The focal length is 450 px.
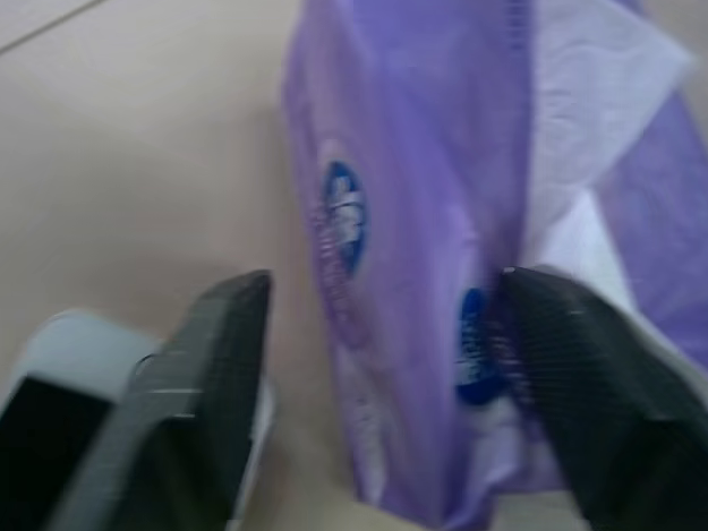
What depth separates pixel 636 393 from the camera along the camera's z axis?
6.1 cm

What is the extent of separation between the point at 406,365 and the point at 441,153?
0.04m

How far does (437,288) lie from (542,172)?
42mm

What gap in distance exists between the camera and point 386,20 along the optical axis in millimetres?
93

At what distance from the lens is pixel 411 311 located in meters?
0.09

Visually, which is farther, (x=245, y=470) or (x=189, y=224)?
(x=189, y=224)

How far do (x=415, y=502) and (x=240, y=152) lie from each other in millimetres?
101

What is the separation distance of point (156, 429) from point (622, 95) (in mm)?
112

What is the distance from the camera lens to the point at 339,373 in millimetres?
105

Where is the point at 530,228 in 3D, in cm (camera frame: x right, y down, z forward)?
(4.0, -0.9, 10.2)

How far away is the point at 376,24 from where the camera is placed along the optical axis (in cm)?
9.2

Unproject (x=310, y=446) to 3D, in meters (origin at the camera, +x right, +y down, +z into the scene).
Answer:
(-0.010, 0.043, 0.105)

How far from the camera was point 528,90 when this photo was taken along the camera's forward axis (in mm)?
100

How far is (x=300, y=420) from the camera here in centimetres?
10.7

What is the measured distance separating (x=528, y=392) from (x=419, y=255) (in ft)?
0.12

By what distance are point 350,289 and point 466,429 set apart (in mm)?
37

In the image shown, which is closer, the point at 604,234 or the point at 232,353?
the point at 232,353

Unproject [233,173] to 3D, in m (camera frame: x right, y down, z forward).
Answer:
(-0.034, -0.026, 0.127)

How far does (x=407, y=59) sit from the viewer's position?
0.09 m

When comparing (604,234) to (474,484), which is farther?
(604,234)

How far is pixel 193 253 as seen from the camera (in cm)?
11.4
